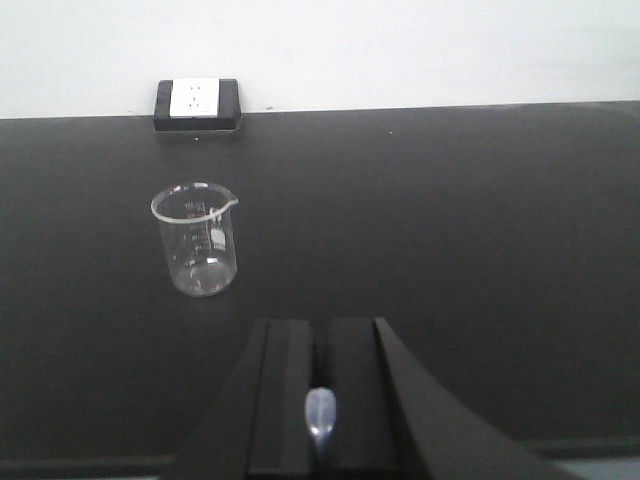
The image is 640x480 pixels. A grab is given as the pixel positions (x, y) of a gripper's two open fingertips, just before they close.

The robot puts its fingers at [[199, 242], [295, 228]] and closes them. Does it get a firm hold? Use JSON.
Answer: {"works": false, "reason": "finger_hits_object"}

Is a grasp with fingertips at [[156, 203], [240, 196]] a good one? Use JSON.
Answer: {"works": false, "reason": "misses"}

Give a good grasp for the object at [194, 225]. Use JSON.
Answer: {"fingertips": [[150, 234], [245, 218]]}

